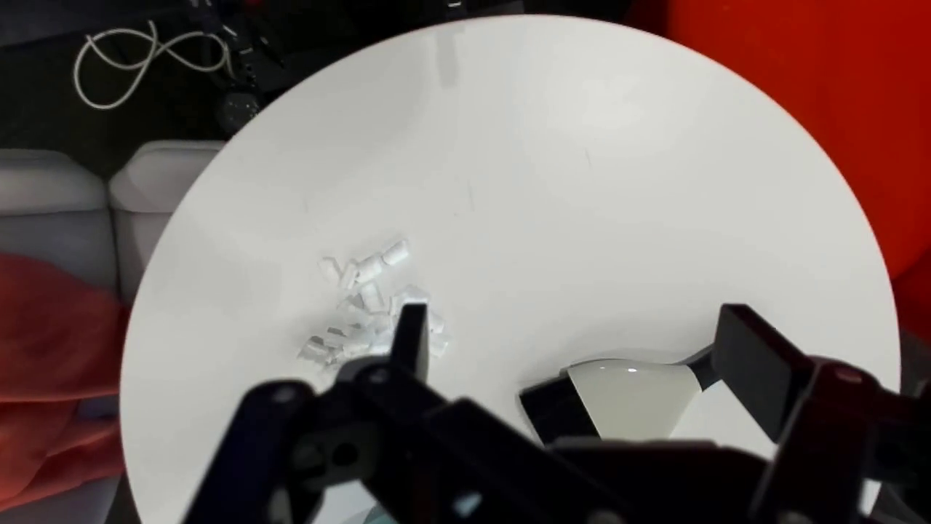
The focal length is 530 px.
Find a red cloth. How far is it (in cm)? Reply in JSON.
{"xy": [62, 317], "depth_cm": 71.4}
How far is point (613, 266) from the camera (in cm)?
59.8
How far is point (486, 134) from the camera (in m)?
0.564
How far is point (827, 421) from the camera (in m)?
0.092
